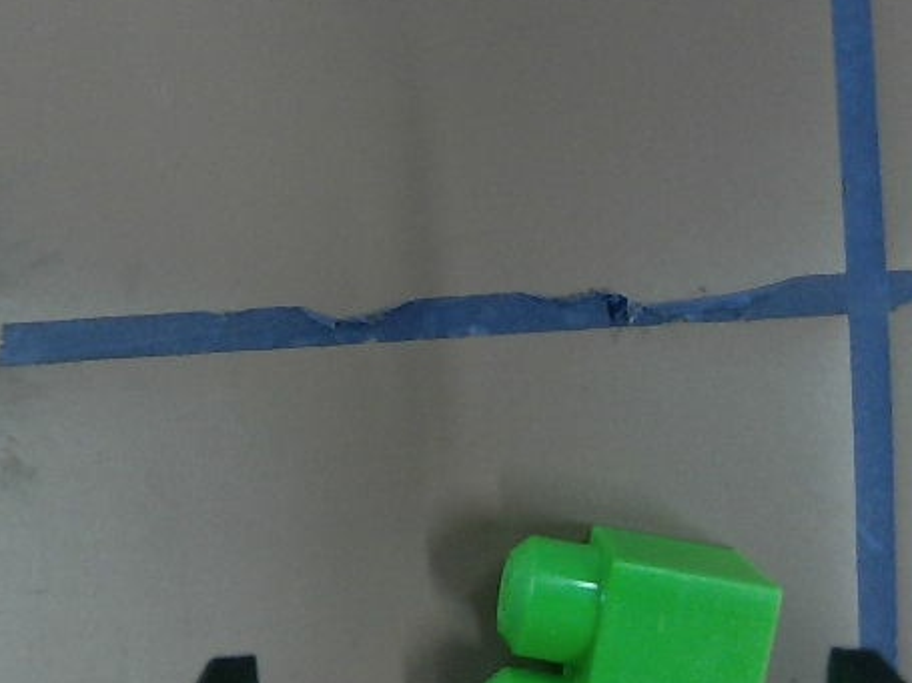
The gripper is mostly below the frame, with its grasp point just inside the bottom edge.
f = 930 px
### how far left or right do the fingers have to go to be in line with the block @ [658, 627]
right: 2.8 centimeters

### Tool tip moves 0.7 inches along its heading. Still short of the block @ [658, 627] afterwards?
yes

